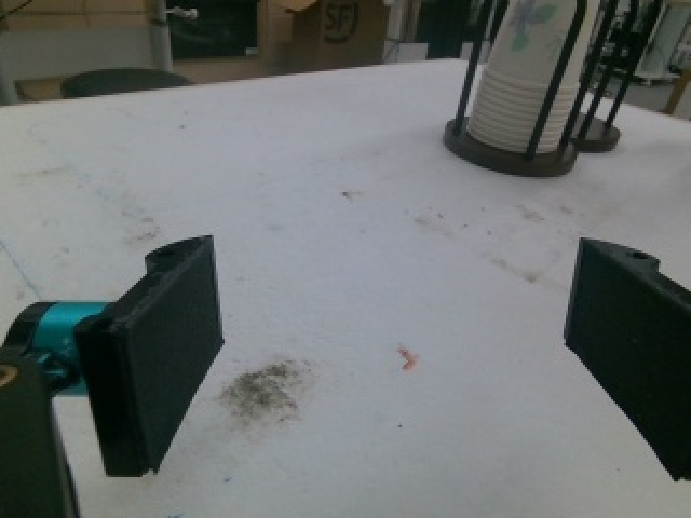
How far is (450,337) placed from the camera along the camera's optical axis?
0.187 metres

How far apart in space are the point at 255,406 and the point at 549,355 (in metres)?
0.115

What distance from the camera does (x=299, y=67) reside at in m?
2.566

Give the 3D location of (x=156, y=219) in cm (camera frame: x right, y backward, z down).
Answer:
(-9.7, -24.0, -2.0)

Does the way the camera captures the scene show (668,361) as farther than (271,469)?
No

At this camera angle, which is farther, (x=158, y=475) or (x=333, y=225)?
(x=333, y=225)

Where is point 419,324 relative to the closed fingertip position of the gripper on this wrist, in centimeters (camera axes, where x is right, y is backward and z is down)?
(1.9, -8.0, 2.1)

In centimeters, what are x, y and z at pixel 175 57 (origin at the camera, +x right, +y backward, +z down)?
(-79.1, -217.8, -94.4)

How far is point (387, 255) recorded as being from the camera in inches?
9.21

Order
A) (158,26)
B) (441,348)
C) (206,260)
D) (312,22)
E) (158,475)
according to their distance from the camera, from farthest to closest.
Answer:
(312,22) > (158,26) > (441,348) > (158,475) > (206,260)

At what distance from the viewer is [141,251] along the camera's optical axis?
0.214 metres

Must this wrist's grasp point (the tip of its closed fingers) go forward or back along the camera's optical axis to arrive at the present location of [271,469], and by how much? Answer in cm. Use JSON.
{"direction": "forward", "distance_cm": 2.0}

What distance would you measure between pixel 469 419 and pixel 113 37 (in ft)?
6.354

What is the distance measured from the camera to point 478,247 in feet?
0.822

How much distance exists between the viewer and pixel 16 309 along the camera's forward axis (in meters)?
0.175

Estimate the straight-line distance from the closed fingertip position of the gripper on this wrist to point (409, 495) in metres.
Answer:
0.063

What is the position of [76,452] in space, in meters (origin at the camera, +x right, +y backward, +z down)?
(-0.075, -0.131, 0.054)

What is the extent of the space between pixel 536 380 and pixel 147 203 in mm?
208

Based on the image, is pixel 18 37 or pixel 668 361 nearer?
pixel 668 361

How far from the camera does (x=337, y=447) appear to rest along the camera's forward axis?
14.1 centimetres

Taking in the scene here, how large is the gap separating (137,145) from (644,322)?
1.043 ft

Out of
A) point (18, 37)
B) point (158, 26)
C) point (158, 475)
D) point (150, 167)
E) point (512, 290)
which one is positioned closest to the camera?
point (158, 475)

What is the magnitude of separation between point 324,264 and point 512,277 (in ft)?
0.304

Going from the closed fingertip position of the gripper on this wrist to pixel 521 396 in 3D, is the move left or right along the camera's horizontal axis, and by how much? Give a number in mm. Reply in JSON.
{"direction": "right", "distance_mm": 51}

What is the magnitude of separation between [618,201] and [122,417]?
0.347 meters

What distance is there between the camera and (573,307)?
103 mm

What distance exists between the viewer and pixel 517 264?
0.239 metres
